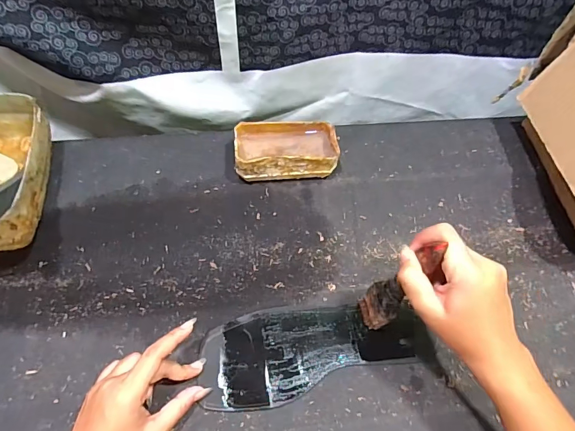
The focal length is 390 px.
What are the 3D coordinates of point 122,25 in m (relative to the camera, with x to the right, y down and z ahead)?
(-0.248, -0.285, 0.588)

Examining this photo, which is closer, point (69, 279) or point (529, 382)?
point (529, 382)

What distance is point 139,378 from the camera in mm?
314

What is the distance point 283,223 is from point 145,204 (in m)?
0.17

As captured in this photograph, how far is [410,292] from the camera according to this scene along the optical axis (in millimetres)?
297

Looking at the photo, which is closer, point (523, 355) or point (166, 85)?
point (523, 355)

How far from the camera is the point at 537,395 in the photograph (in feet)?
0.92

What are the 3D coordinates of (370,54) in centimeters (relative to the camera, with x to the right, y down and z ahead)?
(15.3, -29.8, 72.3)

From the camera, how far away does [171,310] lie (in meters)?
0.41

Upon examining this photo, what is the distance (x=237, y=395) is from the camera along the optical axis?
1.208 feet

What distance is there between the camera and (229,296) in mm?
427

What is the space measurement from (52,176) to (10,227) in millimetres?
112

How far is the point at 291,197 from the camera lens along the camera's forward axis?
494mm

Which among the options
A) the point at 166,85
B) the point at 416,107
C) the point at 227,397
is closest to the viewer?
the point at 227,397

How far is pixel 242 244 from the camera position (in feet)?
1.59

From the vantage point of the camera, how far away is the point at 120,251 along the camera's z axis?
468mm

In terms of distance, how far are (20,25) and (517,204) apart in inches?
28.89

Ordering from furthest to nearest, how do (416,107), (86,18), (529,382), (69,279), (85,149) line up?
1. (416,107)
2. (86,18)
3. (85,149)
4. (69,279)
5. (529,382)

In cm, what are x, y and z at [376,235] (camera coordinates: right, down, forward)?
(11.3, 2.6, 49.6)

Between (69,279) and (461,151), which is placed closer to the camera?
(69,279)

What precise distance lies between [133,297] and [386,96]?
630mm

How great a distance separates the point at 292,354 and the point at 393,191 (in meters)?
0.25

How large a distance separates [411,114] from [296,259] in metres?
0.51
